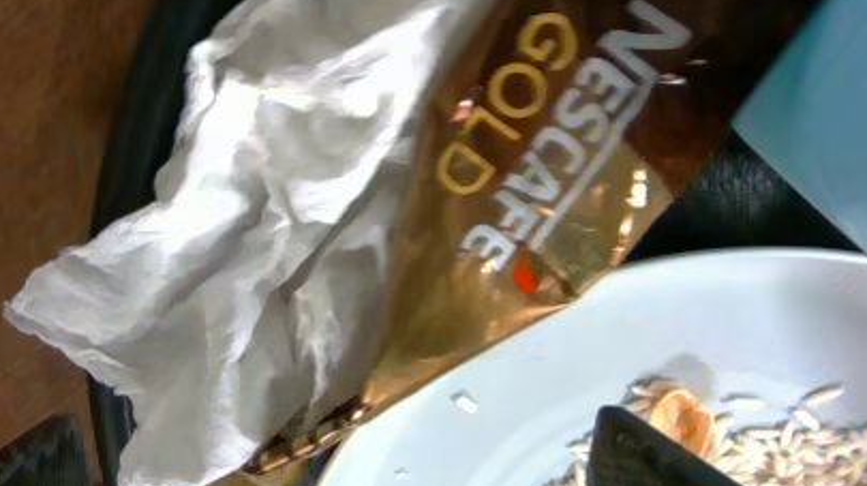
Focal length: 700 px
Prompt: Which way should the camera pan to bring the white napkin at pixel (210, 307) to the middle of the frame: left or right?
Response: left

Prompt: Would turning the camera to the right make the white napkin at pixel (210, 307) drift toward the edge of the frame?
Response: yes

